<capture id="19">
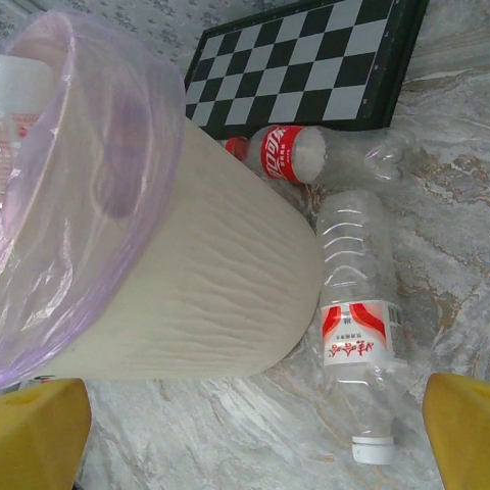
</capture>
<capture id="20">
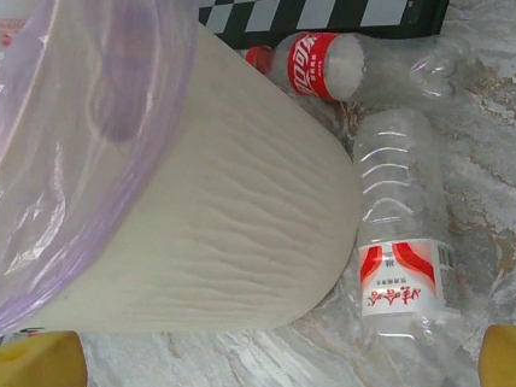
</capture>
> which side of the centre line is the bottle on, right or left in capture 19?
right
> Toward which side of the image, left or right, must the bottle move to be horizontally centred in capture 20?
left
